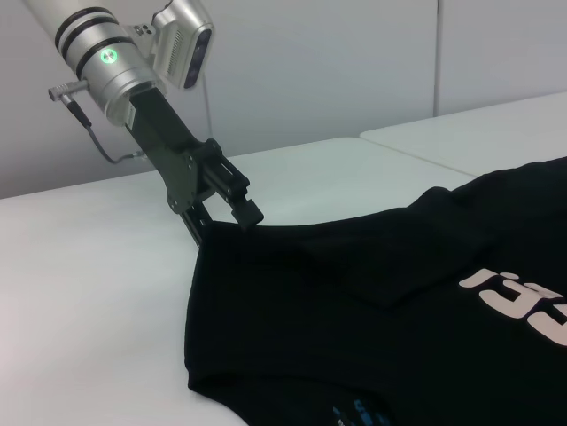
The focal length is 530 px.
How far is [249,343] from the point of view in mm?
358

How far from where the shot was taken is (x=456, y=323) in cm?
36.0

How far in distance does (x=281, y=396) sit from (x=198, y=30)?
300 millimetres

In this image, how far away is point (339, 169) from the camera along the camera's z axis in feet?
2.357

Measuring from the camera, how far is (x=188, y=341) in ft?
1.202

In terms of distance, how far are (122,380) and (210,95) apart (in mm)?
590

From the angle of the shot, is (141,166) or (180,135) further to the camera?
(141,166)

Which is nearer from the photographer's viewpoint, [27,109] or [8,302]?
[8,302]

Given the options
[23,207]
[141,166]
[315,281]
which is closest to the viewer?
[315,281]

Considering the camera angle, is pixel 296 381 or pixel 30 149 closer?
pixel 296 381

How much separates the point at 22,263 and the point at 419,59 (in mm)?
710

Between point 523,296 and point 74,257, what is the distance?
15.62 inches

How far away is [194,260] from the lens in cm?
49.4

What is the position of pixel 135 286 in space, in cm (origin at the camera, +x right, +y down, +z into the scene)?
(-12.9, 6.1, 45.5)

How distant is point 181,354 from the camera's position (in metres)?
0.361

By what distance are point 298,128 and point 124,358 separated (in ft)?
2.012

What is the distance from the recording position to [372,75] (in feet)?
3.015

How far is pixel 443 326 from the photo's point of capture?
35.9 cm

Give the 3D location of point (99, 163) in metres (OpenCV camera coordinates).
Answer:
(-0.291, -0.078, 0.830)

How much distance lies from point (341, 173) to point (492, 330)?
0.378 meters

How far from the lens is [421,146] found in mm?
792

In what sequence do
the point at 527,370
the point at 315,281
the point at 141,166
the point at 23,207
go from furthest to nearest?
the point at 141,166 > the point at 23,207 > the point at 315,281 > the point at 527,370

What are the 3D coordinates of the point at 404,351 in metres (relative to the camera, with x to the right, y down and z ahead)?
(0.072, 0.086, 0.338)
